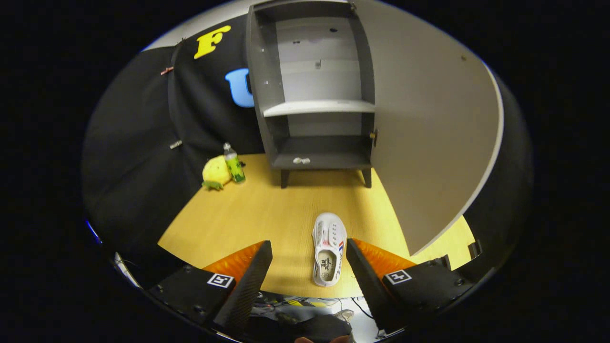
i need the depth for the grey shoe cabinet at (312,90)
Give it in inches. No need to be exact. Return JSON. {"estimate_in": 22}
Is point (244,99) further back in the scene than the table at (247,214)? Return JSON. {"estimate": true}
Is point (427,194) nearer to the point the photo was taken from than point (206,119)? Return JSON. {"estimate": true}
Tell me the distance from the viewpoint to point (279,69). Give it in inches. No need to be exact. Return JSON. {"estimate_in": 19}
depth of point (250,181)
Give it in inches. No need to be exact. Return JSON. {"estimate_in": 27}
